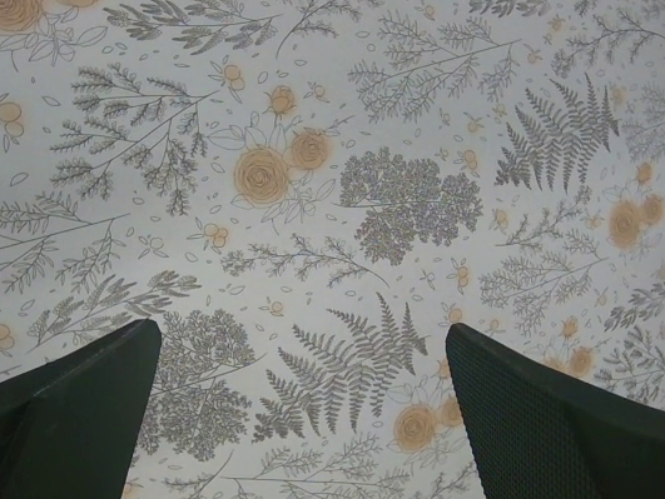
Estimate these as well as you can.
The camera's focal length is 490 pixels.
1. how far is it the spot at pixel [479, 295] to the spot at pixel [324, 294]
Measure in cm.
Straight line: 14.3 cm.
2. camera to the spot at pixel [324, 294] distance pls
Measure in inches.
It's roughly 14.4 in from the lens.
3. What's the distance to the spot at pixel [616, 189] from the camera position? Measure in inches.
It's roughly 19.2 in from the lens.
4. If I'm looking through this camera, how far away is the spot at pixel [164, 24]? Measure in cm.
The depth is 31.4 cm.
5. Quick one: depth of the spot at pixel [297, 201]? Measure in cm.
The depth is 35.5 cm.
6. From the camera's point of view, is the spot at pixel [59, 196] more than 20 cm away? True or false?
True.
